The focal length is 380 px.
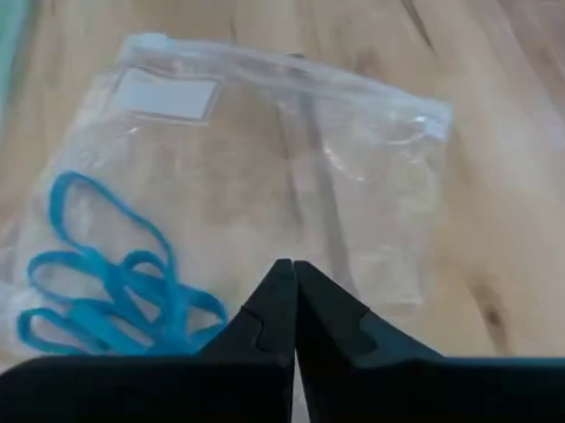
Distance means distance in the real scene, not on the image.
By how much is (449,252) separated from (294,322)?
4.49 inches

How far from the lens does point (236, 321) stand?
6.8 centimetres

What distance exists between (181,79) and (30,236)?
0.103 m

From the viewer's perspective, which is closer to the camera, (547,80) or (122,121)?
(122,121)

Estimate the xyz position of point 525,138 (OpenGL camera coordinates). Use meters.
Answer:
(0.117, 0.035, -0.191)

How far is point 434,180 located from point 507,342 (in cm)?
7.1

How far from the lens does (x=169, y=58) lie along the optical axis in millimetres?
199

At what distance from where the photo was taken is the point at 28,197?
0.526 ft

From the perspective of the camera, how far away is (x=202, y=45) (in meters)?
0.204

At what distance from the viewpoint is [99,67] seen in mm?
193

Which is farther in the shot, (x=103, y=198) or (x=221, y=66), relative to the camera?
(x=221, y=66)

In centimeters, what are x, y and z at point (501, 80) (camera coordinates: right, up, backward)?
(11.4, 6.8, -20.6)

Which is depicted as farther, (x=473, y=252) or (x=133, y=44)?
(x=133, y=44)

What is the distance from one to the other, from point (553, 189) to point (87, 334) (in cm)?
20.7

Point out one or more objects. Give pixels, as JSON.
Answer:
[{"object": "clear plastic bag", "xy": [269, 153]}]

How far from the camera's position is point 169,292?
14.6 cm

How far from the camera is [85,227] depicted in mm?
156

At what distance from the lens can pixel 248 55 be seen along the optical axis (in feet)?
0.665
